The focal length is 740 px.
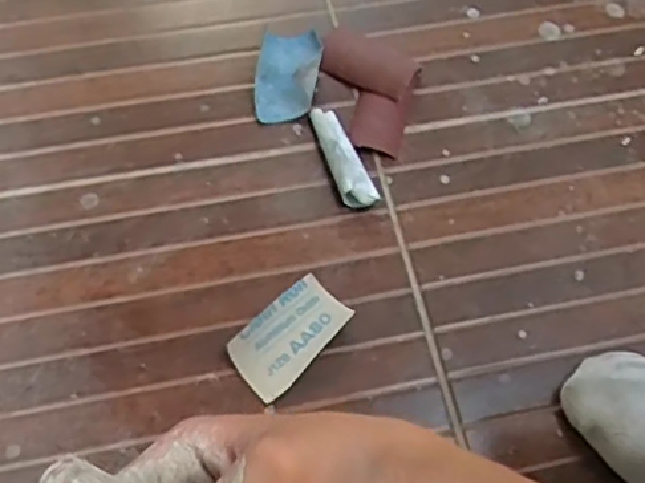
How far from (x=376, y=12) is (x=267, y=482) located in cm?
60.5

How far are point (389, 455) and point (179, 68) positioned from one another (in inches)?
20.55

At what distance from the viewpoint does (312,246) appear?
25.28 inches

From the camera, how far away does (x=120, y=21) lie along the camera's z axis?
73.5 cm

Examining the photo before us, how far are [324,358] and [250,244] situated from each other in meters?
0.118

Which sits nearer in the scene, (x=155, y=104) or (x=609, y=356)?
(x=609, y=356)

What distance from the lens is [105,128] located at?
2.263 ft

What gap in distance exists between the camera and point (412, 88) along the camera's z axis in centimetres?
70.6

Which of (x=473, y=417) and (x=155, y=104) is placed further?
(x=155, y=104)

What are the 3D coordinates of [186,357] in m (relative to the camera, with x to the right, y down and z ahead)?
(-0.109, 0.093, 0.591)

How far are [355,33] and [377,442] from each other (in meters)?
0.539

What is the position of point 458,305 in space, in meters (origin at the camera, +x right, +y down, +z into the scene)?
(0.113, 0.054, 0.619)

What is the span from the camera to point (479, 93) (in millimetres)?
718

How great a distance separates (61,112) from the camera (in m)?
0.696

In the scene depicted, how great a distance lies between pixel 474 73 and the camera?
2.384 feet

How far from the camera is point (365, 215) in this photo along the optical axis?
25.96 inches

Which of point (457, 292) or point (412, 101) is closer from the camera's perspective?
point (457, 292)

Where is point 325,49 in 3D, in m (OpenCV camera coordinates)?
(0.003, -0.188, 0.727)

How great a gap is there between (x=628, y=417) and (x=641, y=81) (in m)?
0.348

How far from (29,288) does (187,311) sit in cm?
13.4

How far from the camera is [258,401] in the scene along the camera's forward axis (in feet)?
1.891
